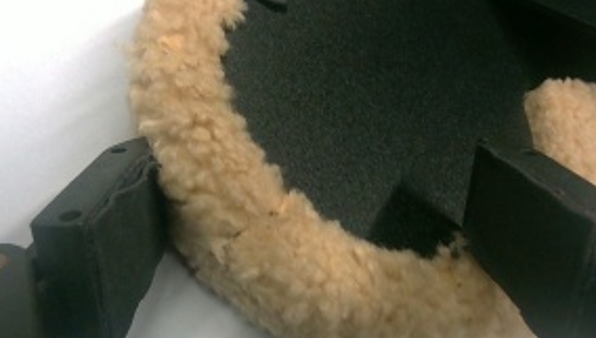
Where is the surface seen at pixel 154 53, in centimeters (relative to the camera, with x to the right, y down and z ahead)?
(-2.9, -2.3, 9.1)

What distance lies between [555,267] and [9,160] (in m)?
0.113

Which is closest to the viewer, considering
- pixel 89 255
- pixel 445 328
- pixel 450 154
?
pixel 89 255

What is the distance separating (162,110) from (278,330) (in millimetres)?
47

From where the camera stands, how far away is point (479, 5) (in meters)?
0.147

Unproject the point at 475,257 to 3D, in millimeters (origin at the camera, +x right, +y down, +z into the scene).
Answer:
(36, 18, 93)

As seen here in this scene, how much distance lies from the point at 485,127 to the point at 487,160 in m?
0.031

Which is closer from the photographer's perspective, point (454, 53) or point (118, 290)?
point (118, 290)

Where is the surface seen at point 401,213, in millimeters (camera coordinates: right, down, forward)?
(22, 9, 97)

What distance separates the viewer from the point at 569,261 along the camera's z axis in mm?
70

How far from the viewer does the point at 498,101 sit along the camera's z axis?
12.6cm

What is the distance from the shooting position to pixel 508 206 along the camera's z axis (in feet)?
0.276

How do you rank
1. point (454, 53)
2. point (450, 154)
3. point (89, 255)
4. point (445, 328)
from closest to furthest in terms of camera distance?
point (89, 255), point (445, 328), point (450, 154), point (454, 53)

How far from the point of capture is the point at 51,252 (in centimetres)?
6.2

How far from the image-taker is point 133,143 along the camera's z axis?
0.294 ft

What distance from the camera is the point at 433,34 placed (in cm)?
13.0

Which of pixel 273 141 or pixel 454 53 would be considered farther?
pixel 454 53

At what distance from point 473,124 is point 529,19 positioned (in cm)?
6.3

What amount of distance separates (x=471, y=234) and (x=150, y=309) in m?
0.070

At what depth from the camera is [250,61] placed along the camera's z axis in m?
0.102

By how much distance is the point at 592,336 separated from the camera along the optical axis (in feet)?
0.229

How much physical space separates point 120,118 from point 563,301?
10.5cm

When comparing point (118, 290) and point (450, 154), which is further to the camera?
point (450, 154)
